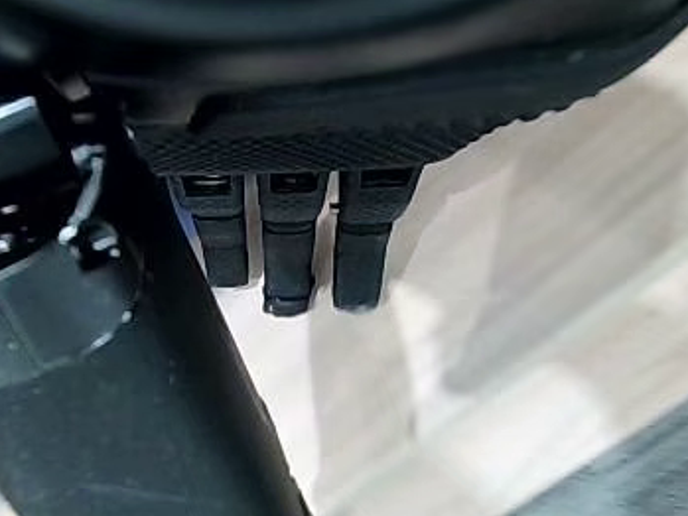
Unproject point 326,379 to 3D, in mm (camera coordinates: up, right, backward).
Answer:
(-34, -5, -163)

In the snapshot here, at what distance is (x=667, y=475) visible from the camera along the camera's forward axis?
27.89 inches

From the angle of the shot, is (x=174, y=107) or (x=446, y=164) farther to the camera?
(x=446, y=164)

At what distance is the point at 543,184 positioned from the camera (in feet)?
0.511

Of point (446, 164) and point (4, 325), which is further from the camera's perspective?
point (446, 164)

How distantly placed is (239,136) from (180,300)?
0.018 meters

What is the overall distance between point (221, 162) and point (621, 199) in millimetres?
109

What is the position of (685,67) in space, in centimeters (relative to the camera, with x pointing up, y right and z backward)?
(4.2, 7.5, -15.3)

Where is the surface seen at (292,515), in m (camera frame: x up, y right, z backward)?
(-0.033, -0.006, -0.073)

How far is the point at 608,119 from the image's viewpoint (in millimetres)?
155

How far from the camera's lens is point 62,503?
0.058 m

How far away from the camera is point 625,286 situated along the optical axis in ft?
0.471

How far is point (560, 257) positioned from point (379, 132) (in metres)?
0.093

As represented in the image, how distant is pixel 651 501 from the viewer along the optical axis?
706 millimetres

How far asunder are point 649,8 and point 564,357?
0.100 meters

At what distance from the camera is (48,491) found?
0.057 metres

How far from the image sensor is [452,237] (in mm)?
160

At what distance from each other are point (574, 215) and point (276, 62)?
0.386ft

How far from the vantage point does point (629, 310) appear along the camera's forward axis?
14.2 cm

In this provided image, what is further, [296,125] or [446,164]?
[446,164]
